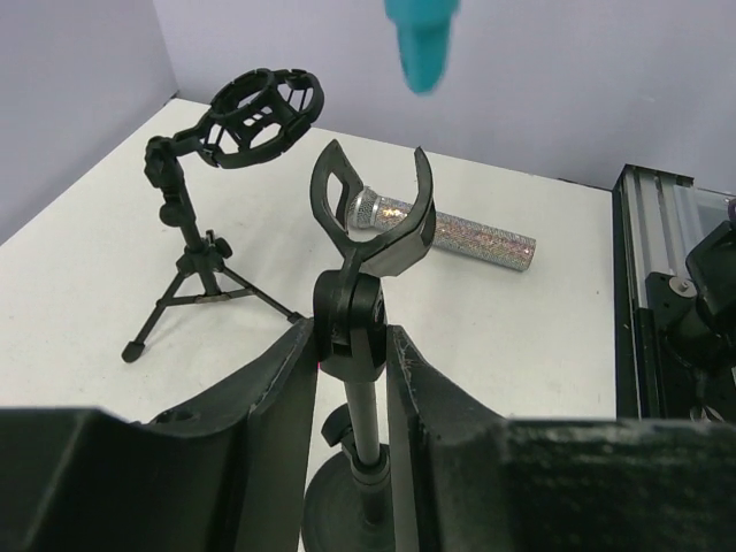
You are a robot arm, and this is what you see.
(1) camera to the spot at pixel (x=615, y=381) distance pls
Solution: 44.5 centimeters.
(2) Find the distance between the spot at pixel (x=615, y=381) and the spot at pixel (x=56, y=173).
Solution: 72.0 centimeters.
(3) Estimate the distance that separates the spot at pixel (x=117, y=31) and the spot at pixel (x=642, y=51).
Solution: 69.5 centimeters.
(4) State how much farther from the camera the spot at pixel (x=117, y=31) is than the spot at pixel (x=444, y=215).
Solution: 9.8 centimeters.
